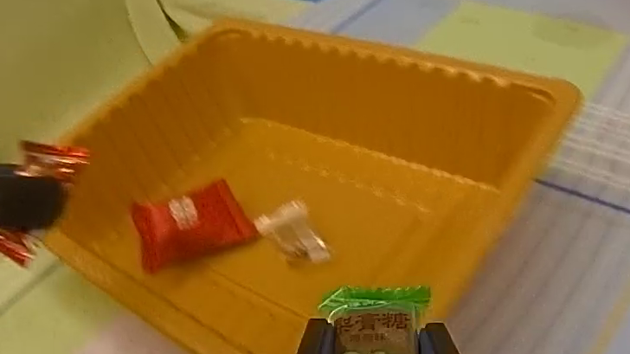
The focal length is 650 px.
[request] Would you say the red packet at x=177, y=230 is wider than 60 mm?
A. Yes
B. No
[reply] B
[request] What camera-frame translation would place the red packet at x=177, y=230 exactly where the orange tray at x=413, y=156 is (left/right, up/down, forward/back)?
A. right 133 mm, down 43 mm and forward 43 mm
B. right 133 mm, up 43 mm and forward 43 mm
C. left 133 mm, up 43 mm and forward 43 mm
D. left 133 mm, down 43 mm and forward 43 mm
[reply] B
